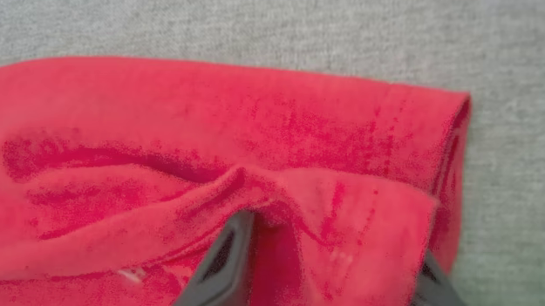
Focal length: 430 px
Operator: Guess how far pixel column 401, row 125 is from the lens. Answer in inches.
Robot: 4.0 inches.
Operator: Compute the depth of pixel column 141, row 302 in camera coordinates. Answer in inches.
Robot: 4.9 inches.
Operator: does pixel column 21, row 161 sit further than 10 inches away from the lens
Robot: Nope.
